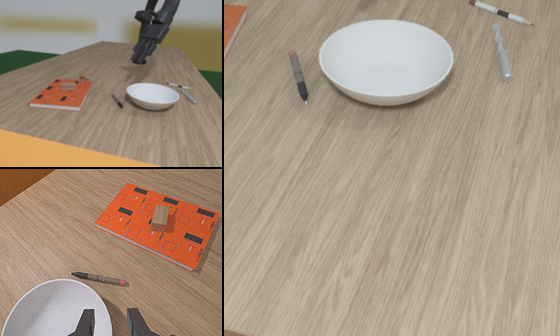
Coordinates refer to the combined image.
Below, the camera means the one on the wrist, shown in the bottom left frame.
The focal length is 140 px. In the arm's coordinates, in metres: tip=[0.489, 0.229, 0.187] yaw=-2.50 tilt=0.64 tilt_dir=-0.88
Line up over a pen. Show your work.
Pen: pixel (99, 278)
Going straight down, the gripper lands at: (112, 321)
Offset right in the picture ≈ -0.020 m
Offset up in the picture ≈ 0.077 m
Picture right, in the arm's axes = (cos(yaw), sin(yaw)) = (cos(-2.50), sin(-2.50)) = (-0.801, -0.598)
Picture up, in the arm's axes = (-sin(yaw), cos(yaw)) = (0.598, -0.801)
Move = offset right × picture right + offset up × picture up = -0.020 × (-0.801, -0.598) + 0.077 × (0.598, -0.801) = (0.062, -0.050) m
New position = tip + move = (0.489, 0.229) + (0.062, -0.050) = (0.551, 0.179) m
Length of the move = √(0.062² + (-0.050)²) = 0.080 m
Lined up to begin with (within 0.02 m)? 0.080 ≥ 0.02, so no
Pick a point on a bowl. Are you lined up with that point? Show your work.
Bowl: pixel (48, 320)
Going straight down, the gripper lands at: (112, 321)
Offset right in the picture ≈ -0.113 m
Offset up in the picture ≈ 0.002 m
Picture right, in the arm's axes = (cos(yaw), sin(yaw)) = (cos(-2.50), sin(-2.50)) = (-0.801, -0.598)
Picture up, in the arm's axes = (-sin(yaw), cos(yaw)) = (0.598, -0.801)
Move = offset right × picture right + offset up × picture up = -0.113 × (-0.801, -0.598) + 0.002 × (0.598, -0.801) = (0.092, 0.066) m
New position = tip + move = (0.489, 0.229) + (0.092, 0.066) = (0.581, 0.295) m
Length of the move = √(0.092² + 0.066²) = 0.113 m
Lined up (within 0.02 m)? 0.113 ≥ 0.02, so no
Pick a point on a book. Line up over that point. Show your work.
Book: pixel (177, 233)
Going straight down, the gripper lands at: (112, 321)
Offset right in the picture ≈ 0.142 m
Offset up in the picture ≈ 0.166 m
Picture right, in the arm's axes = (cos(yaw), sin(yaw)) = (cos(-2.50), sin(-2.50)) = (-0.801, -0.598)
Picture up, in the arm's axes = (-sin(yaw), cos(yaw)) = (0.598, -0.801)
Move = offset right × picture right + offset up × picture up = 0.142 × (-0.801, -0.598) + 0.166 × (0.598, -0.801) = (-0.014, -0.218) m
New position = tip + move = (0.489, 0.229) + (-0.014, -0.218) = (0.475, 0.011) m
Length of the move = √((-0.014)² + (-0.218)²) = 0.218 m
Lined up to begin with (within 0.02 m)? 0.218 ≥ 0.02, so no
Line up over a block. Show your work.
Block: pixel (159, 218)
Going straight down, the gripper lands at: (112, 321)
Offset right in the picture ≈ 0.105 m
Offset up in the picture ≈ 0.190 m
Picture right, in the arm's axes = (cos(yaw), sin(yaw)) = (cos(-2.50), sin(-2.50)) = (-0.801, -0.598)
Picture up, in the arm's axes = (-sin(yaw), cos(yaw)) = (0.598, -0.801)
Move = offset right × picture right + offset up × picture up = 0.105 × (-0.801, -0.598) + 0.190 × (0.598, -0.801) = (0.030, -0.215) m
New position = tip + move = (0.489, 0.229) + (0.030, -0.215) = (0.519, 0.014) m
Length of the move = √(0.030² + (-0.215)²) = 0.217 m
Lined up to begin with (within 0.02 m)? 0.217 ≥ 0.02, so no
